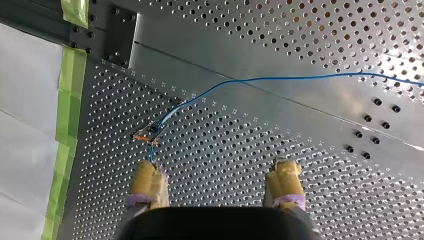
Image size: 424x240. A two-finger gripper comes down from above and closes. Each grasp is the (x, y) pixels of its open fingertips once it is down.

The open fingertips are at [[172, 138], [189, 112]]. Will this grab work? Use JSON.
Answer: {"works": false, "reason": "misses"}

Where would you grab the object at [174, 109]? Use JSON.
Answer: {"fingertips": [[163, 108], [174, 120]]}

